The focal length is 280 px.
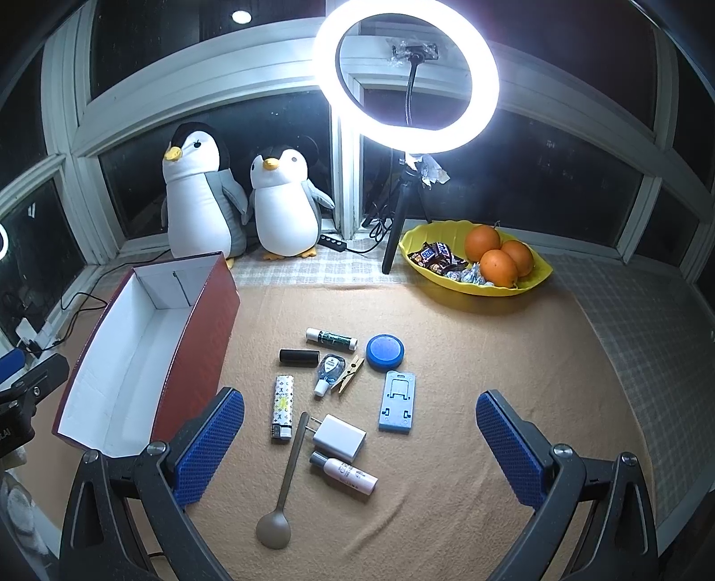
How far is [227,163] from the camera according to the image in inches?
17.05

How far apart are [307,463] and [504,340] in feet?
1.07

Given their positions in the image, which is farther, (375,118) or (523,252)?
(523,252)

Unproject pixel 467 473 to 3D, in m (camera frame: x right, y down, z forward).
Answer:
(0.119, 0.179, 0.248)

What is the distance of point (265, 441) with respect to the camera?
0.908ft

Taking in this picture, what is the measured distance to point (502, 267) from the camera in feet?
1.38

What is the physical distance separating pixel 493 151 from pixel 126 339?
0.79 meters

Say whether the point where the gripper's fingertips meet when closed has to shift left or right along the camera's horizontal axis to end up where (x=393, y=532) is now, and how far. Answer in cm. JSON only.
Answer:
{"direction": "right", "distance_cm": 3.3}

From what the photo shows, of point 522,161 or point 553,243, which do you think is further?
point 553,243

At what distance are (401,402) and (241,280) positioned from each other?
0.36 meters

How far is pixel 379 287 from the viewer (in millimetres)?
461

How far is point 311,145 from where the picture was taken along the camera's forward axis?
18.73 inches

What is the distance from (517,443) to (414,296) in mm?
385

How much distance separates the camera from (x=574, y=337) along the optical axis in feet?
1.25

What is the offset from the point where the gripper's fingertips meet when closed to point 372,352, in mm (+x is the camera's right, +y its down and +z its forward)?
(17, 18, 224)

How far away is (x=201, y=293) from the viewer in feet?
0.97

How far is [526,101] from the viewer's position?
34.9 centimetres

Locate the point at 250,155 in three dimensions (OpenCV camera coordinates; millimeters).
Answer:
(-226, -323, 479)

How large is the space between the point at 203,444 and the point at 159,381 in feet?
1.14

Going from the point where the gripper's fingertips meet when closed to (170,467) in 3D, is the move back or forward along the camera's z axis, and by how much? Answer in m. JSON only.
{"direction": "back", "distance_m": 0.071}

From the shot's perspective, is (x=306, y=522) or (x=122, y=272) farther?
(x=122, y=272)

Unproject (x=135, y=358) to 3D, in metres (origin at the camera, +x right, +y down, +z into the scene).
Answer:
(-0.367, 0.079, 0.339)

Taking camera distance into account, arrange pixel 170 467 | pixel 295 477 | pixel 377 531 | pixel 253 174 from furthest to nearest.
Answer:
pixel 253 174
pixel 295 477
pixel 377 531
pixel 170 467

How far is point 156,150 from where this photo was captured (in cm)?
43.0

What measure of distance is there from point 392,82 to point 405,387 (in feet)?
1.57

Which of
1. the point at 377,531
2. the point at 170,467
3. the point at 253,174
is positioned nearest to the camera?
the point at 170,467

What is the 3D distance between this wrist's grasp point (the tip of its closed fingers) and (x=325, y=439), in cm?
16.7
